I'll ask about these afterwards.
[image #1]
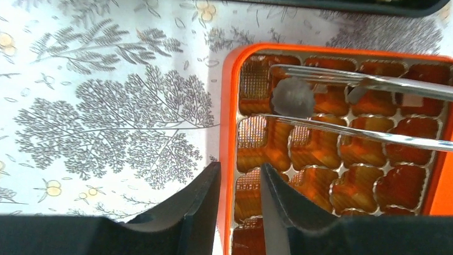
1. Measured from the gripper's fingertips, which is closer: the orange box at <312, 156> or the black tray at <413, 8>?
orange box
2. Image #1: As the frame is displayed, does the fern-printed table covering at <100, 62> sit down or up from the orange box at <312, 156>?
up
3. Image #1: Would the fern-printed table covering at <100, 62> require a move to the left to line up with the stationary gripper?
no
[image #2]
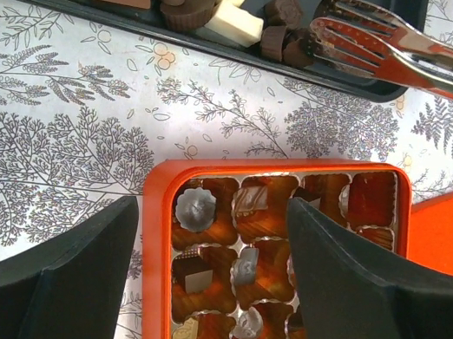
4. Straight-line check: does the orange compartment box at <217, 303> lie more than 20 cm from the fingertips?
no
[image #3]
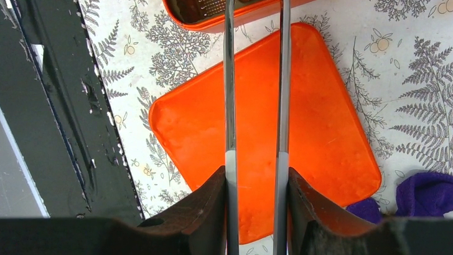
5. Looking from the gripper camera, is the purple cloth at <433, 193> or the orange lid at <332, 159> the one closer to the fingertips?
orange lid
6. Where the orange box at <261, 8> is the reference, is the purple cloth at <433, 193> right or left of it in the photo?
right
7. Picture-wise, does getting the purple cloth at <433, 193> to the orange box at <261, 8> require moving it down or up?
up
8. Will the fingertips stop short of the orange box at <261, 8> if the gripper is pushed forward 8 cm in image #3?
yes
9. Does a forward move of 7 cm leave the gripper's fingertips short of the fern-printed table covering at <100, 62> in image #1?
yes
